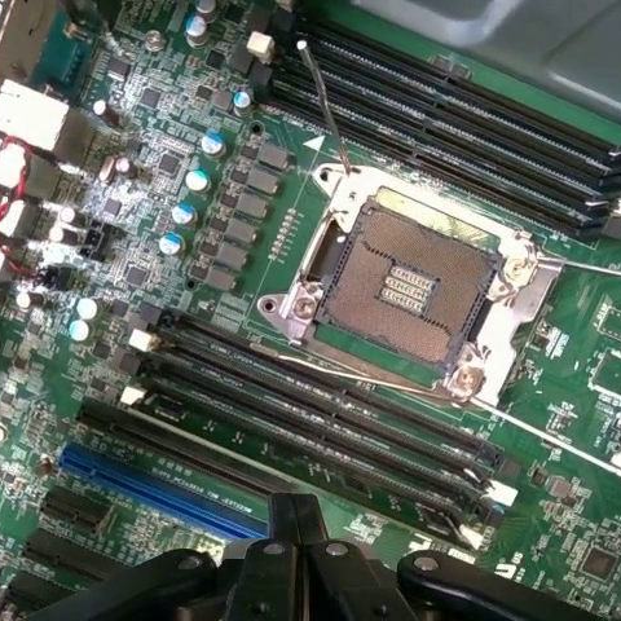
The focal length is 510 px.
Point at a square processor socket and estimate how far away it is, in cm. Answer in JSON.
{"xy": [406, 290], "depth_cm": 20.4}
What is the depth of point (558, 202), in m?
0.199
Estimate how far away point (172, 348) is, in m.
0.202
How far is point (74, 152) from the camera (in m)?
0.194
